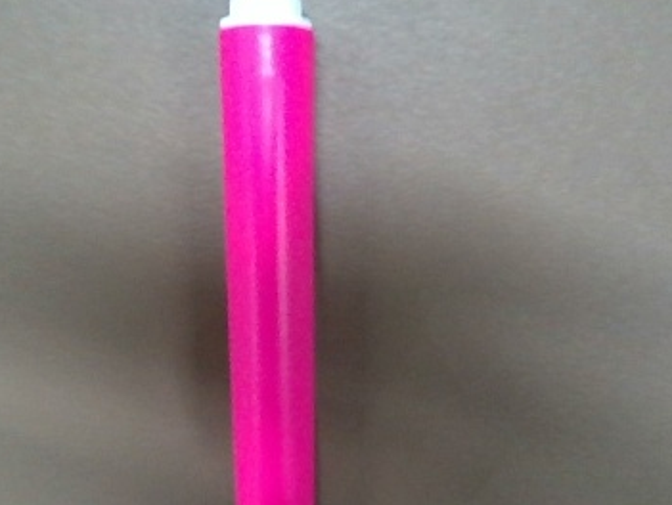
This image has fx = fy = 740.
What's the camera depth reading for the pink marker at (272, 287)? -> Approx. 123 mm.
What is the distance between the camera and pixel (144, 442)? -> Approx. 142 mm.
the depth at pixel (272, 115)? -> Approx. 118 mm.
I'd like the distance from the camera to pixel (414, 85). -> Approx. 130 mm.
